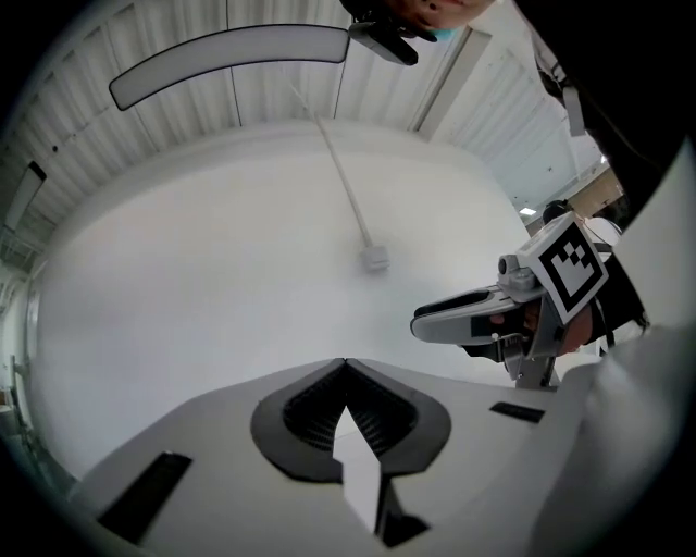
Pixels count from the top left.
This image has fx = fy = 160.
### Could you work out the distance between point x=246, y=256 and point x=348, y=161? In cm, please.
74.7 centimetres

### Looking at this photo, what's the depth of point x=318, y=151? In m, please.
0.812 metres

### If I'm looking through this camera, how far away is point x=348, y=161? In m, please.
0.824 metres

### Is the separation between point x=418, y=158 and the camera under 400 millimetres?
No

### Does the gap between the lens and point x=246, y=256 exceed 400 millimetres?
Yes

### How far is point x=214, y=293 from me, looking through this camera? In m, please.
0.485 metres

